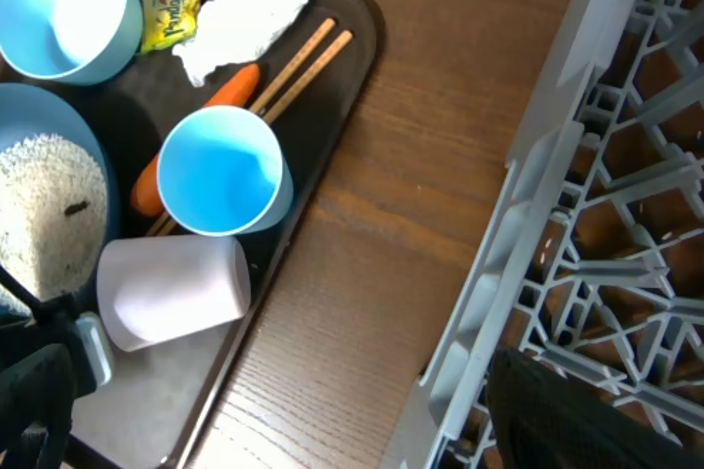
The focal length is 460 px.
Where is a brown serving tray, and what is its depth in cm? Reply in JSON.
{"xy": [140, 418], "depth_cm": 34.6}
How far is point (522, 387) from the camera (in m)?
0.084
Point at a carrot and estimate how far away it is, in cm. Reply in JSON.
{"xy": [238, 89], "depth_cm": 34.0}
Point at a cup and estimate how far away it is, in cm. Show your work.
Pixel: (171, 277)
Opposite edges: (163, 237), (183, 336)
Span in pixels = √((183 - 163)² + (336 - 237)²) = 101 px
True span ≈ 6.5 cm
Depth = focal length · true span / span in pixels = 460 · 6.5 / 101 = 29.6 cm
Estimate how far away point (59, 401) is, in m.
0.096
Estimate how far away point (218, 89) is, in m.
0.362
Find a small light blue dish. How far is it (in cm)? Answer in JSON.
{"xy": [67, 10], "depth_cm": 39.0}
